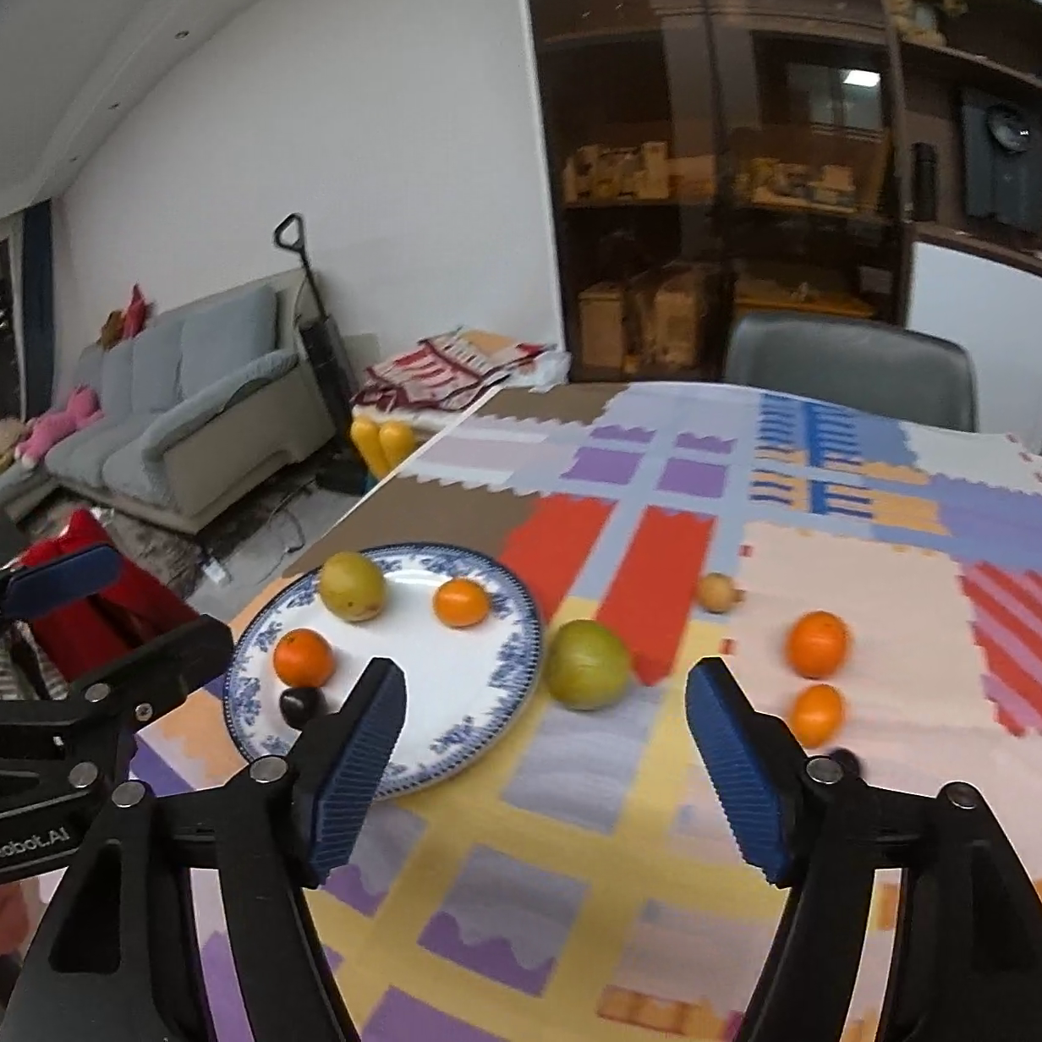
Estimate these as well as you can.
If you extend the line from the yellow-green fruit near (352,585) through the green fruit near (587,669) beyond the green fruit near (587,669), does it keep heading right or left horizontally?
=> right
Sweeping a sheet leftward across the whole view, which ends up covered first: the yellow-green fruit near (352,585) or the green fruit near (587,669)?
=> the green fruit
